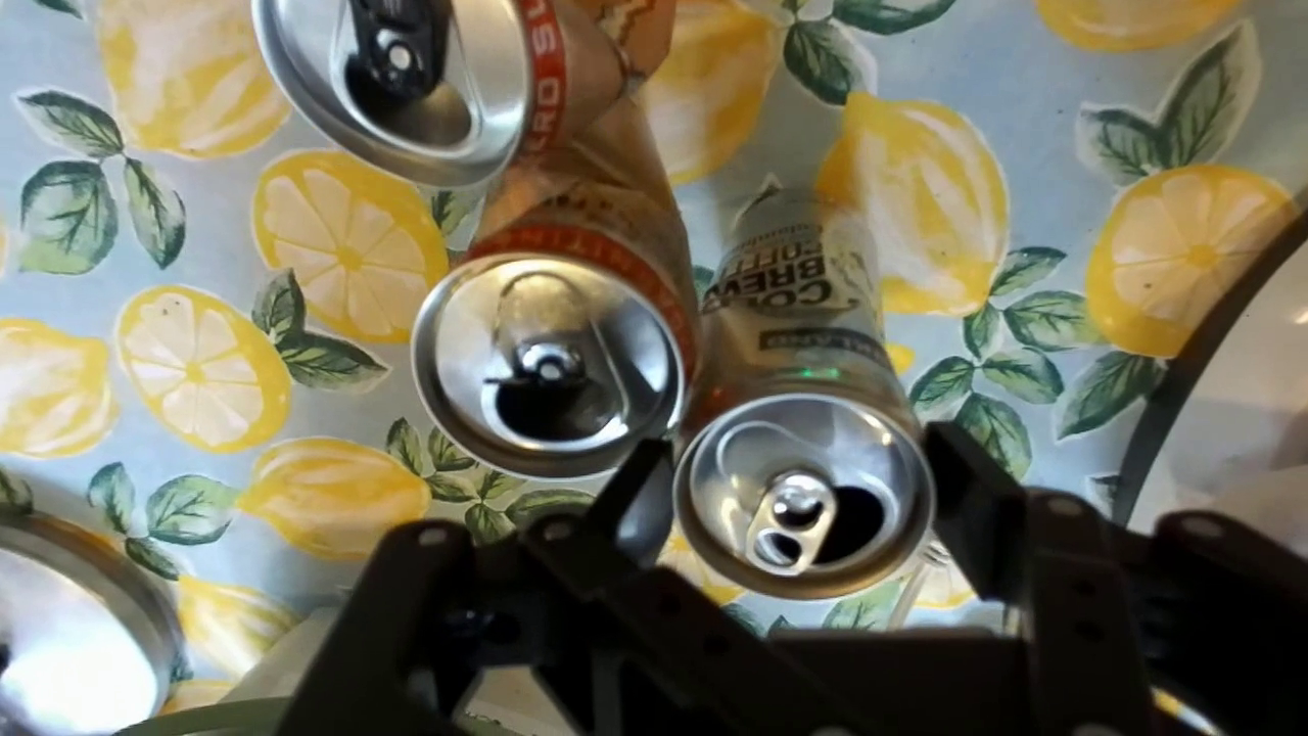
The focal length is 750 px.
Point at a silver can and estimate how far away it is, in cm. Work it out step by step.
Pixel: (805, 489)
Edge pixels: (686, 424), (892, 372)
Size in pixels = sqrt((892 - 686)^2 + (424 - 372)^2) = 212 px
Physical size ≈ 4.5 cm
Distance from the camera = focal length * physical size / size in pixels = 750 * 4.5 / 212 = 15.9 cm
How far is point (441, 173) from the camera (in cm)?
15.1
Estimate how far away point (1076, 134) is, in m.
0.266
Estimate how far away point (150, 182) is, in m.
0.293
